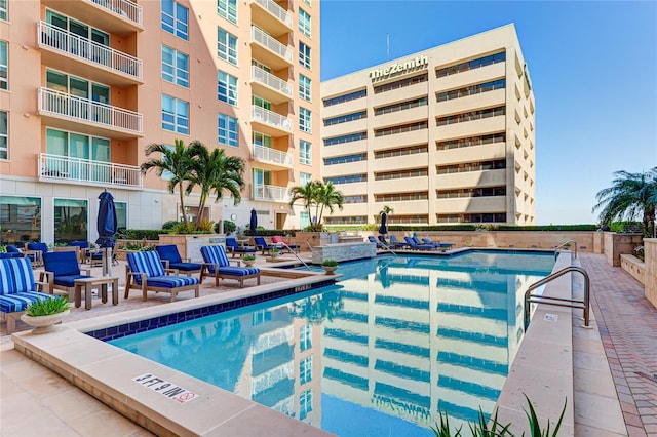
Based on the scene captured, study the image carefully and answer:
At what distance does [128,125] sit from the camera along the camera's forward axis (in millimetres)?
17047

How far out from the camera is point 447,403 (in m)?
3.62

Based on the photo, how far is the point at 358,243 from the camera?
1680cm

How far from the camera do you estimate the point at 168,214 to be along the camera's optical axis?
1856cm

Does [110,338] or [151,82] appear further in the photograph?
[151,82]

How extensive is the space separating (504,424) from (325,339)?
3417 mm

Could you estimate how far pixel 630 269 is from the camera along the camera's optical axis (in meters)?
10.0

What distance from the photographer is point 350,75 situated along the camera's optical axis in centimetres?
4141

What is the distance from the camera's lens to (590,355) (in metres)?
4.07

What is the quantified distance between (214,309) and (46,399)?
11.8 ft

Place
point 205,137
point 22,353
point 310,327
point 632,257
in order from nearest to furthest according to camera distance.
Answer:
point 22,353, point 310,327, point 632,257, point 205,137

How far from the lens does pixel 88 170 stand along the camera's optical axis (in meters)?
15.7

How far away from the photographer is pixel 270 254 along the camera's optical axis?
49.6 ft

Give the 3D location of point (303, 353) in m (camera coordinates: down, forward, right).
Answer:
(1.91, 4.98, -0.36)

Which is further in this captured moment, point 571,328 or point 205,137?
point 205,137

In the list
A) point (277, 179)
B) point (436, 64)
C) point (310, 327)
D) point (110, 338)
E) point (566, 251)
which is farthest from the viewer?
point (436, 64)

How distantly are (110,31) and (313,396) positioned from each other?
804 inches

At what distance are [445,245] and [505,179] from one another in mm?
13538

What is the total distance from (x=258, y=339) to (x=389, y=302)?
12.1 feet

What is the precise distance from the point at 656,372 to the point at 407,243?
54.5ft

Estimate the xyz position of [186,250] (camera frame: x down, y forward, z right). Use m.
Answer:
(1.20, 13.00, -5.26)

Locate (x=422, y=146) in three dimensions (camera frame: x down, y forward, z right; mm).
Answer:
(-7445, 36125, 9662)

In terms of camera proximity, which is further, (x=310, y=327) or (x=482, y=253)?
(x=482, y=253)
